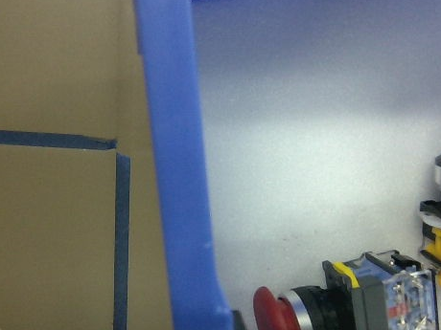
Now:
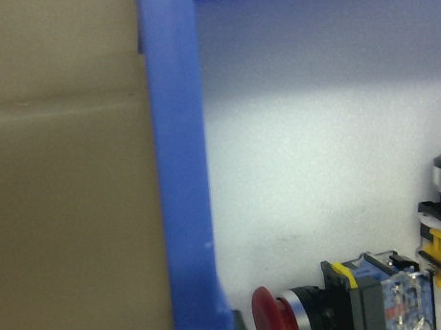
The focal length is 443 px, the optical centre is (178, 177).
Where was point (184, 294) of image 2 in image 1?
moved
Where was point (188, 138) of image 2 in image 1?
moved
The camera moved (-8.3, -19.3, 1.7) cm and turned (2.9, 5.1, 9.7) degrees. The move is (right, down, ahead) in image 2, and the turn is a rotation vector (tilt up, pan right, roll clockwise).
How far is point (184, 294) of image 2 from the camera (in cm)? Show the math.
Same point in image 1: it moved, so can't triangulate
Depth by eye ≈ 11.2 cm
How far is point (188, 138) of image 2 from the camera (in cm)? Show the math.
Same point in image 1: it moved, so can't triangulate
Depth by eye ≈ 10.6 cm
